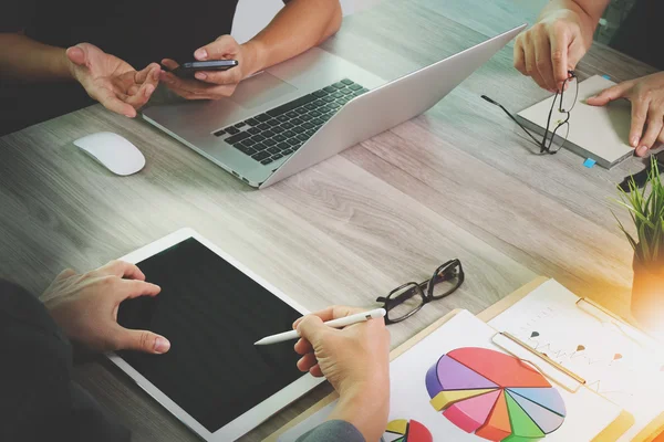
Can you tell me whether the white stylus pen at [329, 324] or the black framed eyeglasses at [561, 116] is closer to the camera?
The white stylus pen.
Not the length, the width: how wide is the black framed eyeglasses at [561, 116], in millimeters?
Roughly 124 millimeters.
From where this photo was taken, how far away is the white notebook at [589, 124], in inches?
Roughly 58.1 inches.
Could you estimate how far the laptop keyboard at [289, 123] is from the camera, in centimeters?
Roughly 140.5 centimeters.
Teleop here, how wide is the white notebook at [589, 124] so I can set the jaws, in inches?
Roughly 5.8 inches.
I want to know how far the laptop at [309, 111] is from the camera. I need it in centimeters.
Roughly 143.6 centimeters.
